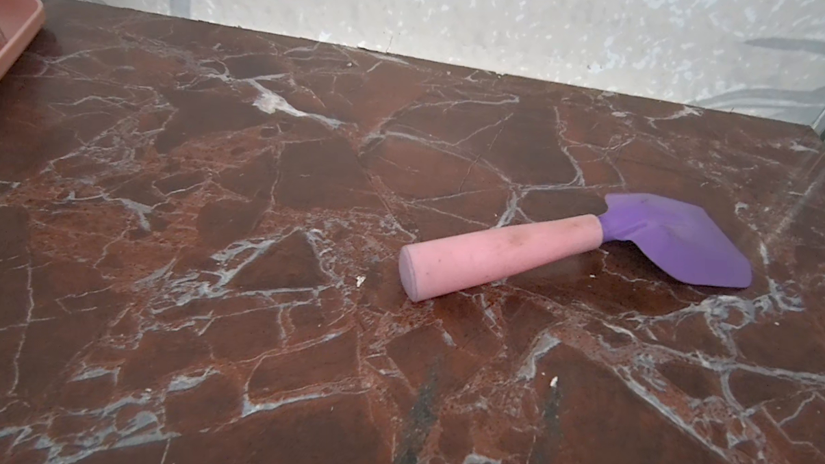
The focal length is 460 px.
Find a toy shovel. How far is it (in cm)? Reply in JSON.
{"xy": [671, 228], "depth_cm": 24.9}
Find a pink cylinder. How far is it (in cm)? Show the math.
Location: (466, 260)
Endpoints: (401, 276), (599, 223)
Size in the image = sqrt((599 - 401)^2 + (276 - 223)^2) = 205 px
Physical size: about 10.3 cm
Depth = focal length * physical size / size in the image = 460 * 10.3 / 205 = 23.1 cm
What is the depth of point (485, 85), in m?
0.376
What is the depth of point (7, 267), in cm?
20.9
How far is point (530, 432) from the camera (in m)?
0.190
